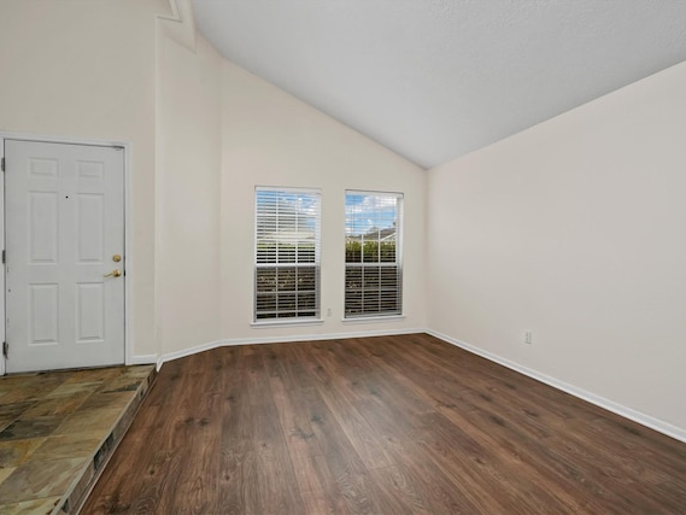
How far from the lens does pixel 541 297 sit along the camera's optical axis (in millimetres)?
3180

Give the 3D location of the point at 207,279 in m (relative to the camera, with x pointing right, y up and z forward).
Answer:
(-1.63, -0.26, 4.09)

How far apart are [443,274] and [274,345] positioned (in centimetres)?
247

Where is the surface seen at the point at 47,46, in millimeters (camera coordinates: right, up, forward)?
(-2552, 1822, 2933)

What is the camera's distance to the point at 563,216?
2.98 m

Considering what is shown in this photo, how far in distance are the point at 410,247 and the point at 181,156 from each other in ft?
10.6

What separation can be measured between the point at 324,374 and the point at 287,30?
11.2ft

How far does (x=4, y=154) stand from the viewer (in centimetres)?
287

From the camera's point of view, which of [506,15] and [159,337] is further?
[159,337]

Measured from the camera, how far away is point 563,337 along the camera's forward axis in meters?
2.96

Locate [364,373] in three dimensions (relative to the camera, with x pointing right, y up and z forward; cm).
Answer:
(21, -115, 336)

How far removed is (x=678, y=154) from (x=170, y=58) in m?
4.45

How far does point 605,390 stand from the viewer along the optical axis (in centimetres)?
262

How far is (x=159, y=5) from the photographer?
10.4 ft

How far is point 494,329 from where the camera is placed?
375cm

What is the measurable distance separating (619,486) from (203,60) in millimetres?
5120

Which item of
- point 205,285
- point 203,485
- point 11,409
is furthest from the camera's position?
point 205,285

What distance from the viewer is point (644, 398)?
2370 millimetres

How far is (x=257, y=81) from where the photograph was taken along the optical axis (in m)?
4.37

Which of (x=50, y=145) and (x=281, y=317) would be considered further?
(x=281, y=317)

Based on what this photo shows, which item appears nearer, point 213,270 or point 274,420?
point 274,420

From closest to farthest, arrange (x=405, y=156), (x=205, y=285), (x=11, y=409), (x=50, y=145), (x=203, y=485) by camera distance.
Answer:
1. (x=203, y=485)
2. (x=11, y=409)
3. (x=50, y=145)
4. (x=205, y=285)
5. (x=405, y=156)

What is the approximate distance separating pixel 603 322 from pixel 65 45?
507 centimetres
